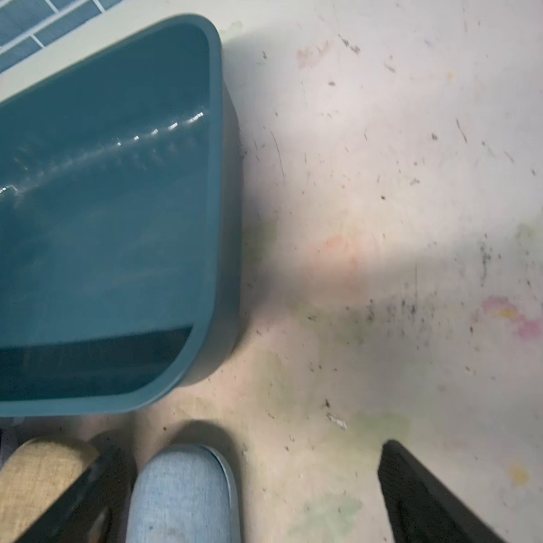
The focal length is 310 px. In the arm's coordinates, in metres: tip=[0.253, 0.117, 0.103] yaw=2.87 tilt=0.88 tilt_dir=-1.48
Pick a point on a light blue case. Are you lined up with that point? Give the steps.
Light blue case: at (178, 493)
Spot straight below the gripper: (308, 428)
Gap right in the picture: about -0.066 m
Gap up in the picture: about -0.031 m
Picture right, in the arm's axes = (cos(yaw), sin(yaw)) = (cos(2.87), sin(2.87)) = (-0.963, 0.268)
Picture up, in the arm's axes = (-sin(yaw), cos(yaw)) = (-0.268, -0.963)
Move = gap right * picture right + gap up * picture up = -0.066 * (-0.963, 0.268) + (-0.031) * (-0.268, -0.963) = (0.072, 0.012) m
Goal = tip + move = (0.253, 0.117) + (0.072, 0.012) = (0.325, 0.129) m
Length of the move = sqrt(0.072^2 + 0.012^2) = 0.073 m
Lined up (within 0.02 m)? 0.073 >= 0.02, so no
